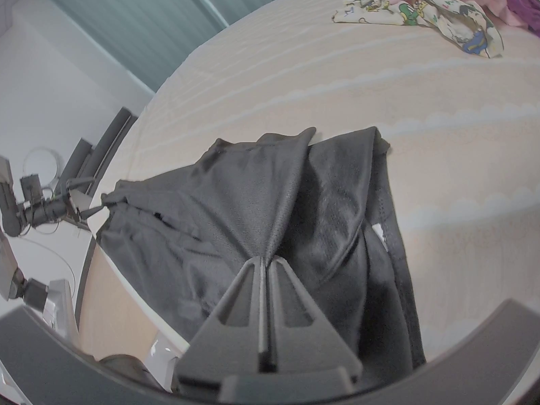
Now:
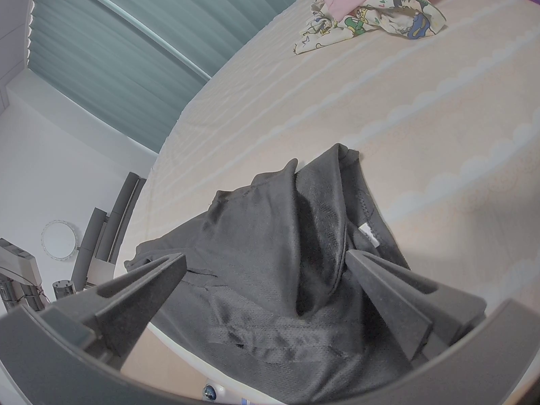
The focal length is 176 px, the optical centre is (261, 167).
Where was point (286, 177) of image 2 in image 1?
[299, 144]
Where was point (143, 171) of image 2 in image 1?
[137, 109]
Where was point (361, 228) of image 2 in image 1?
[374, 227]
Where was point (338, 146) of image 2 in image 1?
[374, 130]
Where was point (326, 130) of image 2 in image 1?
[355, 110]
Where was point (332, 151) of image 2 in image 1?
[367, 133]
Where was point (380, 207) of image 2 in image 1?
[397, 212]
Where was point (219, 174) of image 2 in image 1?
[219, 126]
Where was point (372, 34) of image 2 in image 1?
[425, 30]
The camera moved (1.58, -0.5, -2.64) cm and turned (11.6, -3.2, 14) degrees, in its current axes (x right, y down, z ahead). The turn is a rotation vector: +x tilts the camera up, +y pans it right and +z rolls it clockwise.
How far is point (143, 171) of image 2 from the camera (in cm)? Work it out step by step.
In image 1: (137, 109)
Lens distortion: too large to triangulate
Depth by eye ≈ 222.1 cm
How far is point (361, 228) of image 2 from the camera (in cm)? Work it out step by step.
In image 1: (374, 227)
Lens distortion: too large to triangulate
Depth by eye ≈ 11.6 cm
